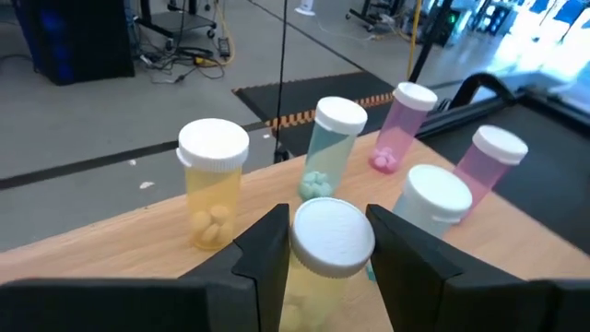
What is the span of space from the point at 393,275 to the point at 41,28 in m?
2.17

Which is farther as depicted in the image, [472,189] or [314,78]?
[314,78]

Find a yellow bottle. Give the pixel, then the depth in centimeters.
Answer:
[329,242], 8.7 centimeters

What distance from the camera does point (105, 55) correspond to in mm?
1820

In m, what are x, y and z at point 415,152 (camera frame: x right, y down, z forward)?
(0.100, -0.014, 0.253)

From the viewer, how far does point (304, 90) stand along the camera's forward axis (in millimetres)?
2232

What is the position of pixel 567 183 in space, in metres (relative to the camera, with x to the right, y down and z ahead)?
(0.323, 0.018, 0.353)

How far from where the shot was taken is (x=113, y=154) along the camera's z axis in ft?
4.63

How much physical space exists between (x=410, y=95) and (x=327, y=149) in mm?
74

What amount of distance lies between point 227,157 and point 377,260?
0.203 feet

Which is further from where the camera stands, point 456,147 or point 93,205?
point 93,205

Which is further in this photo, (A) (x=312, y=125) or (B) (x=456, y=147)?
(A) (x=312, y=125)

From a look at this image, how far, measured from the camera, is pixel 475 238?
0.19 meters

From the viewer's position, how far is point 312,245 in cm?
8.5

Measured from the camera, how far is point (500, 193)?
0.31 meters

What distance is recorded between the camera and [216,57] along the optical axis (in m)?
2.40

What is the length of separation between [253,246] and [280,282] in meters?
0.02

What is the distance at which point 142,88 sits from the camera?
1.89m
